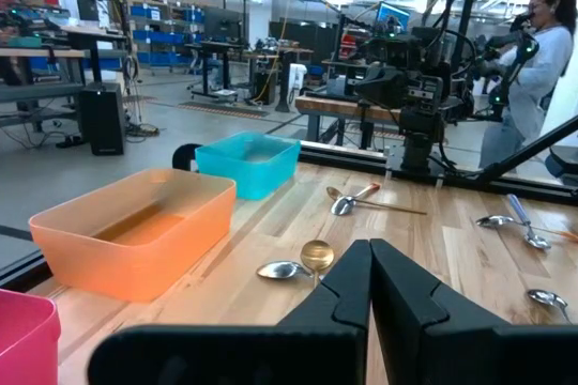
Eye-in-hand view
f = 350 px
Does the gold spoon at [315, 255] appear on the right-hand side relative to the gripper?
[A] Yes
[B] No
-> B
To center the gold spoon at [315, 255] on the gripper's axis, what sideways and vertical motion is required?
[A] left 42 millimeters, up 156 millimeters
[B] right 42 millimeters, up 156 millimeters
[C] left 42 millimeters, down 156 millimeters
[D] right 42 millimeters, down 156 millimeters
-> C
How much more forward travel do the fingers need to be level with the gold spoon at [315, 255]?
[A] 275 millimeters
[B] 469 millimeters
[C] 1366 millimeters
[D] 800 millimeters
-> A
